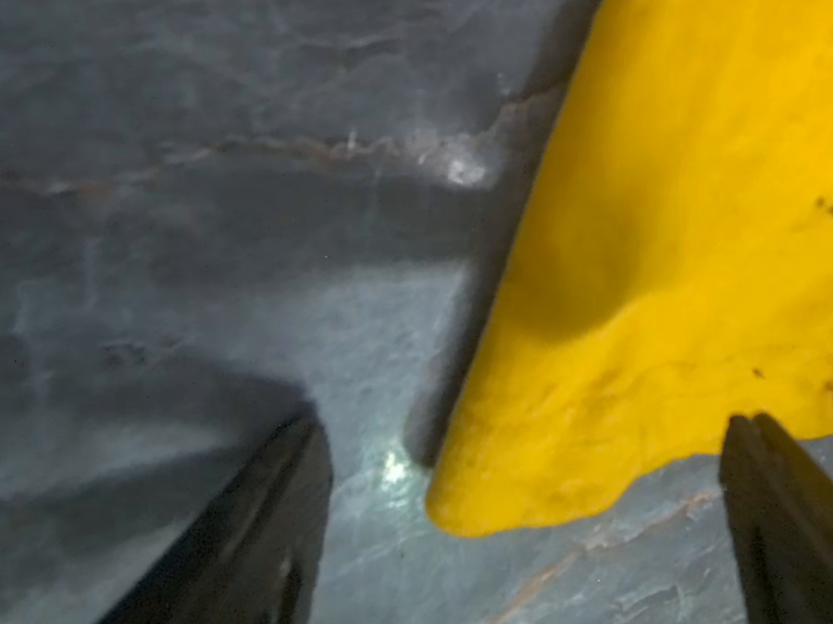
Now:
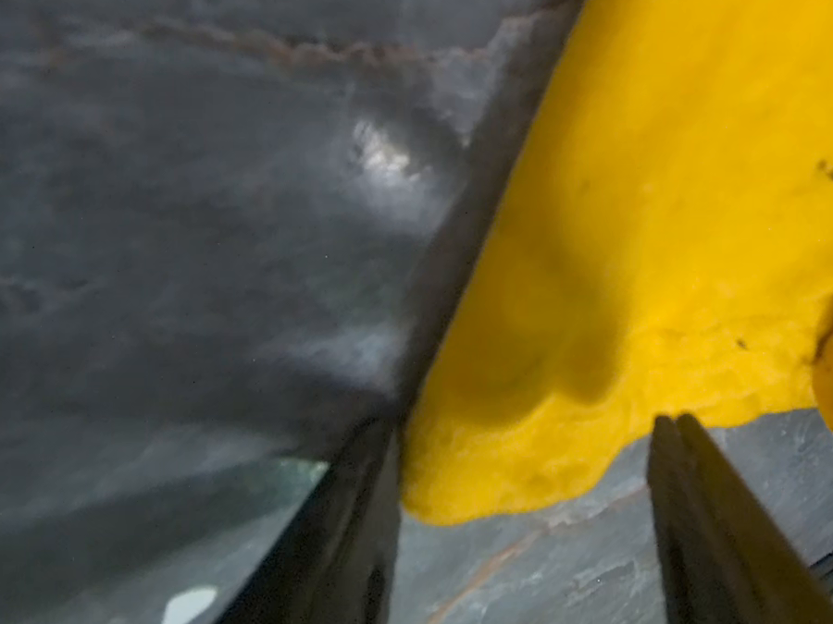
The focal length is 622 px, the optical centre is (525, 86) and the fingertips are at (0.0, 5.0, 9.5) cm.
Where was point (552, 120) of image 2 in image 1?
[546, 185]
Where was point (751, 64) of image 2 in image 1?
[732, 121]
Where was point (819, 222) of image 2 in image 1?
[826, 254]
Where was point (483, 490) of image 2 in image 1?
[507, 506]
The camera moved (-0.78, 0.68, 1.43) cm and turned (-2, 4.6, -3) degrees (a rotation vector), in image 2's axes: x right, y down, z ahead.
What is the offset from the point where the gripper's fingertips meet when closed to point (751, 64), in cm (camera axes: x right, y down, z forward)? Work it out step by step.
Same point in image 1: (732, 121)
Lens distortion: small
Corrected for the turn = (732, 121) rotated by (2, -4.6, 3) degrees = (676, 108)
Shift in x = 676 - 751 = -75 px
Pixels from centre = 676 - 525 = 151 px
Depth = (focal length · move right - pixels from centre · move ahead) / shift = (622 · (-0.78) - 151 · 1.43) / (-75) = (-485.16 - 215.93) / (-75) = -701.09 / (-75) = 9.3 cm
Right of the camera = (x - centre x) · depth / focal length = (751 - 525) · 9.3 / 622 = 3.4 cm
Down from the camera = (y - centre y) · depth / focal length = (64 - 86) · 9.3 / 622 = -0.3 cm
Offset = (right, down, depth) - fingertips = (3.4, -0.3, 9.3) - (0.0, 5.0, 9.5) = (3.4, -5.3, -0.2) cm
Is that point where the fingertips would close? no
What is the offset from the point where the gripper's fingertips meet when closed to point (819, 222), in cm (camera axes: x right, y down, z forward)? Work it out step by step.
Same point in image 1: (826, 254)
Lens distortion: small
Corrected for the turn = (826, 254) rotated by (2, -4.6, 3) degrees = (756, 239)
Shift in x = 756 - 819 = -63 px
Pixels from centre = 756 - 525 = 231 px
Depth = (focal length · move right - pixels from centre · move ahead) / shift = (622 · (-0.78) - 231 · 1.43) / (-63) = (-485.16 - 330.33) / (-63) = -815.49 / (-63) = 12.9 cm
Right of the camera ≈ 6.1 cm
Down from the camera ≈ 2.6 cm
Offset = (right, down, depth) - fingertips = (6.1, 2.6, 12.9) - (0.0, 5.0, 9.5) = (6.1, -2.4, 3.4) cm
Is that point where the fingertips would close? no
